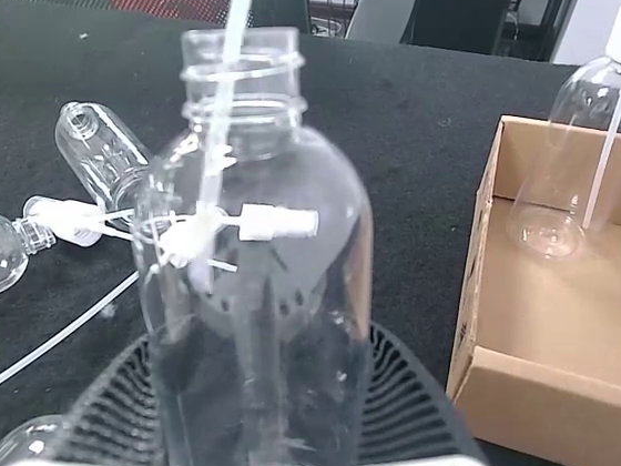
- From this vantage point, how far off is the box at pixel [560, 341]?
- 9.8 inches.
- How far away from the viewer does pixel [102, 36] sit?
- 18.3 inches.
- How long would a straight line from pixel [48, 386] to the box at pixel [560, 341] be?
- 9.2 inches.
- Does the gap between the lens and pixel [13, 274] exceed 4.1 inches? Write 1 for yes and 0 for no.
- 1
